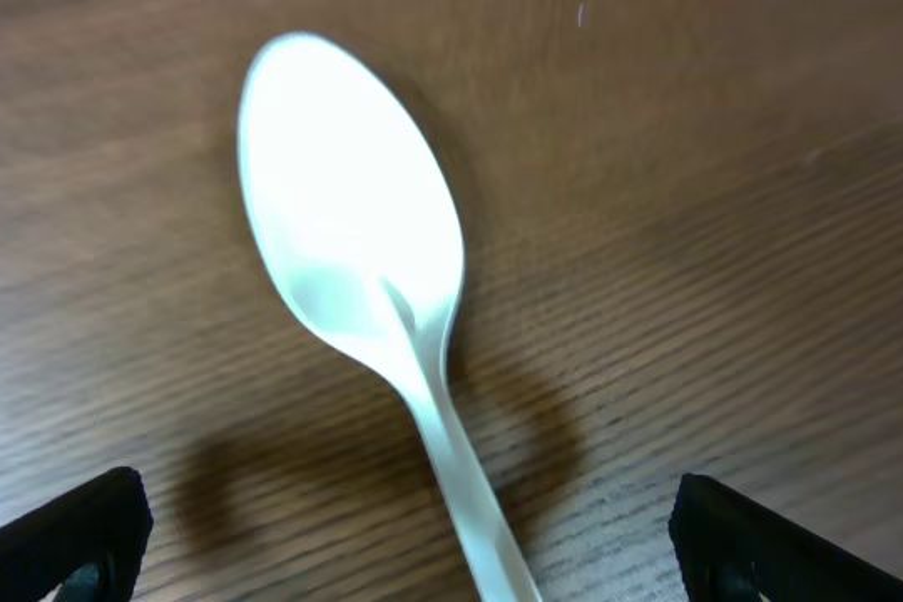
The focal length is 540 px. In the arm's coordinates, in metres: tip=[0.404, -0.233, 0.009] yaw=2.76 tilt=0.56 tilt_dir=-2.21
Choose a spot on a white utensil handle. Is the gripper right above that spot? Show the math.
White utensil handle: pixel (442, 427)
Going straight down, the gripper lands at: (396, 479)
Gap right in the picture ≈ 0.008 m
Gap up in the picture ≈ 0.011 m
Picture right, in the arm's axes = (cos(yaw), sin(yaw)) = (cos(2.76), sin(2.76)) = (-0.928, 0.372)
Picture up, in the arm's axes = (-sin(yaw), cos(yaw)) = (-0.372, -0.928)
Move = gap right * picture right + gap up * picture up = 0.008 * (-0.928, 0.372) + 0.011 * (-0.372, -0.928) = (-0.012, -0.007) m
Goal = tip + move = (0.404, -0.233) + (-0.012, -0.007) = (0.392, -0.240) m
Distance to move = sqrt((-0.012)^2 + (-0.007)^2) = 0.014 m
Lined up (within 0.02 m)? 0.014 < 0.02, so yes
